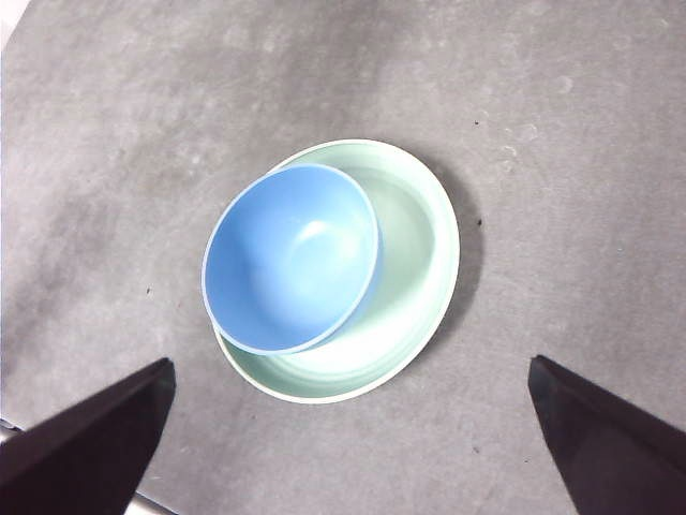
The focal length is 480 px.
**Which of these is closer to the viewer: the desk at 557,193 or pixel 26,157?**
The desk at 557,193, by the look of it.

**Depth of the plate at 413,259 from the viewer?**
Around 35.2cm.

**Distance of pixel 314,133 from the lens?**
Roughly 43.2cm from the viewpoint.

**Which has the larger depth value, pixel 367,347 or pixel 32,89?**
That's pixel 32,89.

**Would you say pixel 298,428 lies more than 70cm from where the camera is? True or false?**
False.

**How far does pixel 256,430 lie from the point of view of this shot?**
I'd say 35.3cm.

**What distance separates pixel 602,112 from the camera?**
33.4cm.

